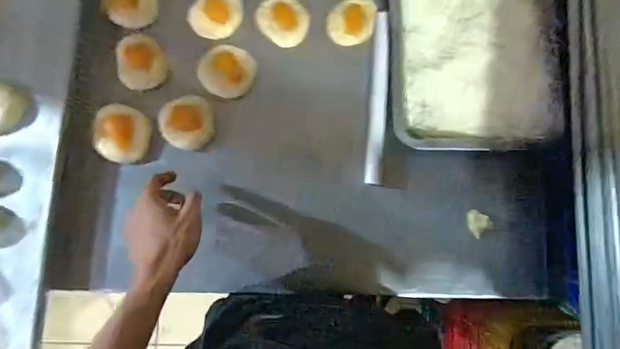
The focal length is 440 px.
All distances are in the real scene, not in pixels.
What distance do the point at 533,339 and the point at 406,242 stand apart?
0.979 ft

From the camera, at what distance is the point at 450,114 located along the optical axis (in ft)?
2.046

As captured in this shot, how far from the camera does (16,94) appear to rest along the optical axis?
0.646m

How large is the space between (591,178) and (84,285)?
65.0cm

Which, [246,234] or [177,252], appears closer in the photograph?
[177,252]

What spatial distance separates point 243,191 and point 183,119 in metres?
0.129

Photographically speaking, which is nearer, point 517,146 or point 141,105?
point 517,146

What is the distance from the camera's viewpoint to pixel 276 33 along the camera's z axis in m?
0.642

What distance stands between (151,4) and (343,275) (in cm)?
49.0

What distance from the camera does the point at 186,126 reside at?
630mm

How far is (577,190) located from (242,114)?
445 millimetres

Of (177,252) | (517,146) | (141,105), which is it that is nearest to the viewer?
(177,252)

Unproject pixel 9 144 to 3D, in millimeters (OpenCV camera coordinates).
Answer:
(-395, -41, 638)

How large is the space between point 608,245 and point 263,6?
54.2 cm

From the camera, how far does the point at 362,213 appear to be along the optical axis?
0.617 m

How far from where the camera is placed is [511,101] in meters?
0.589

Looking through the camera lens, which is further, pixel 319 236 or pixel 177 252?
pixel 319 236

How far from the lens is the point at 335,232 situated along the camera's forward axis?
2.028ft

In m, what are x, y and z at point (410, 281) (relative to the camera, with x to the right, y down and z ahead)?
(0.142, 0.150, 0.616)

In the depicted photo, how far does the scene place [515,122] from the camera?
58.3cm

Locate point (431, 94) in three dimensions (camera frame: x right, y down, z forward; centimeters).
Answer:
(18.1, -11.9, 64.1)

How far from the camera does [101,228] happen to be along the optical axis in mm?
632

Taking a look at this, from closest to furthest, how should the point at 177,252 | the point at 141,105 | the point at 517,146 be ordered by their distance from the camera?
the point at 177,252, the point at 517,146, the point at 141,105
